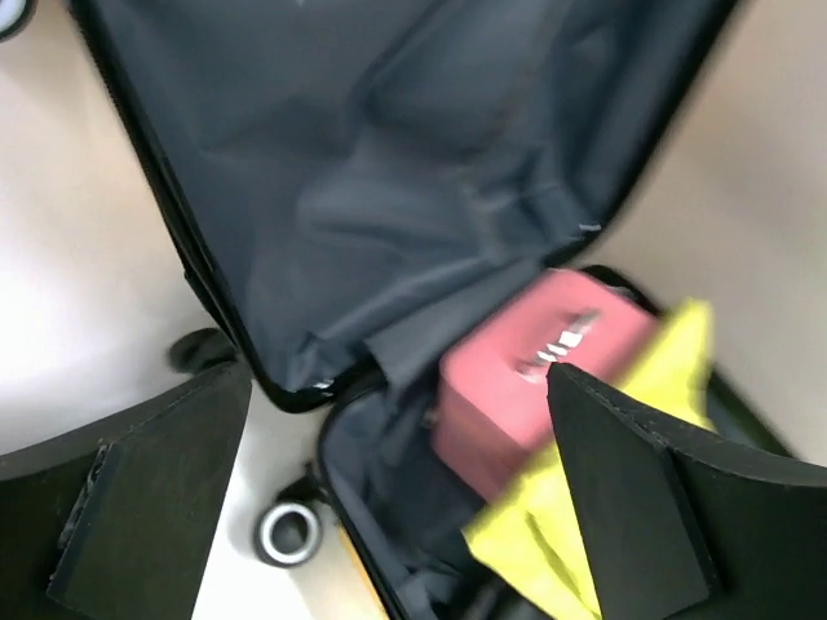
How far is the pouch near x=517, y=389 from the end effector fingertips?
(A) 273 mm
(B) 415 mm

A

